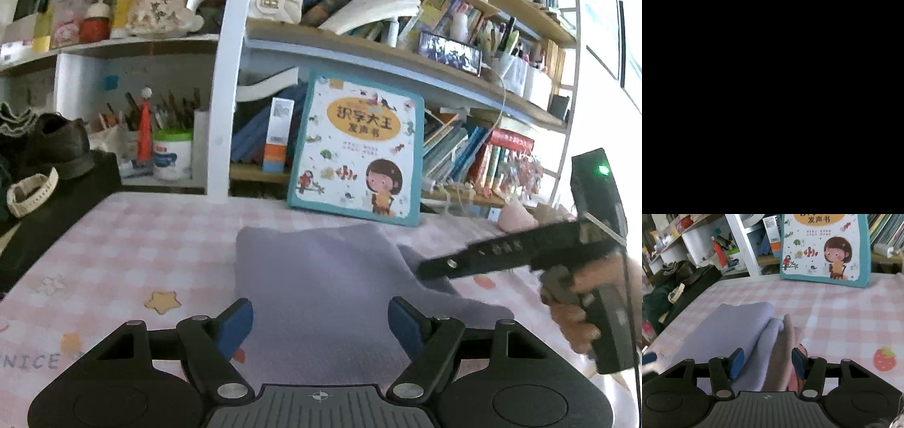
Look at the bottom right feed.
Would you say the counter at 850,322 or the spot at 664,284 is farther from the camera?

The spot at 664,284

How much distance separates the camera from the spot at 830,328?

About 23 centimeters

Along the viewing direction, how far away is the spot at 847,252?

About 28 centimeters

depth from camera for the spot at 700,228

About 66 centimeters

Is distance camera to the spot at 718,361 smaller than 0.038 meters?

No

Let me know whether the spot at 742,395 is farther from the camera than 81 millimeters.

No

